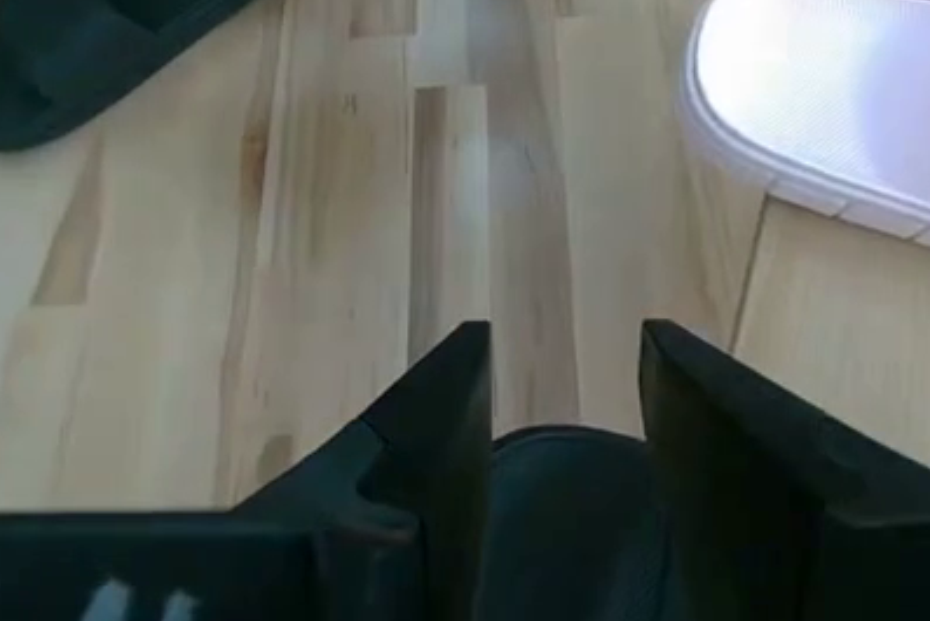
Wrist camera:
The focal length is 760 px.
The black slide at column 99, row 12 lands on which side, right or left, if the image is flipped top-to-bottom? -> left
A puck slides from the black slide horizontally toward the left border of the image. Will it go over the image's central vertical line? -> no
